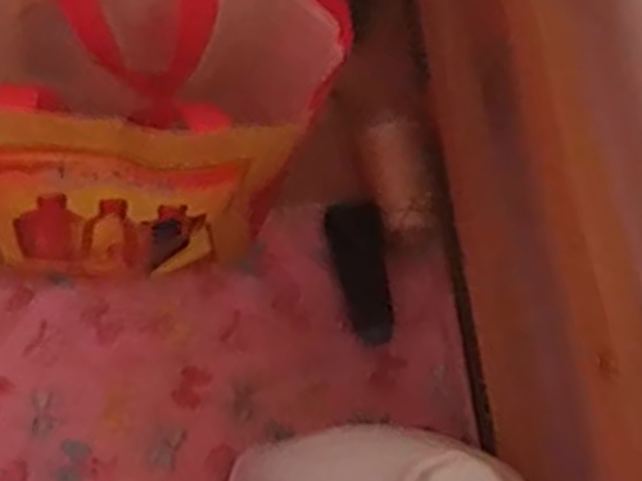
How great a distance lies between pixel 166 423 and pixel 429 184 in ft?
0.936

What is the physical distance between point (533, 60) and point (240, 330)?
0.338m

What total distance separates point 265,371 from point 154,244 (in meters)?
0.155

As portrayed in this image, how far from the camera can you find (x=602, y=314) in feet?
1.896

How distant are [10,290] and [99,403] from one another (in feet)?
0.389

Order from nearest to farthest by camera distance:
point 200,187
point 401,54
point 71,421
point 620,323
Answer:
point 620,323 < point 200,187 < point 71,421 < point 401,54

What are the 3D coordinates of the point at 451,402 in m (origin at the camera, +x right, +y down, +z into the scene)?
(0.101, 0.127, 0.862)

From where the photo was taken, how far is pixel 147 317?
0.850m

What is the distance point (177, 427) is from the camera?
2.687 feet

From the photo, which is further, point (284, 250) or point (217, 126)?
point (284, 250)

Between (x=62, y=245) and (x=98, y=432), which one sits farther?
(x=98, y=432)

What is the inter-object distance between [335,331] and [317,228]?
87 mm

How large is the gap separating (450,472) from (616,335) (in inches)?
4.42

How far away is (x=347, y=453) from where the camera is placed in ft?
2.030

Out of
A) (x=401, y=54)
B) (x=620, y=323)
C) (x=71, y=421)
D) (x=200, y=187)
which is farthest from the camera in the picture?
(x=401, y=54)

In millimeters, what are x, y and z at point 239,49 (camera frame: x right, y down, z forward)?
(-59, -141, 752)

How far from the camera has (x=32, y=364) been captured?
0.824 meters

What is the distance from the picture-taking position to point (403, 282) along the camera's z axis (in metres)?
0.868

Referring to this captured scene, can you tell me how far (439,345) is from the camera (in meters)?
0.866

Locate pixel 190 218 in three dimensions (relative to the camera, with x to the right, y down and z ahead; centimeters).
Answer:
(-8.9, -1.5, 70.0)

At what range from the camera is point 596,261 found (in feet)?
1.915

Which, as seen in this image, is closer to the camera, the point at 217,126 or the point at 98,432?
the point at 217,126

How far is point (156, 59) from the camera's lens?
0.724 meters
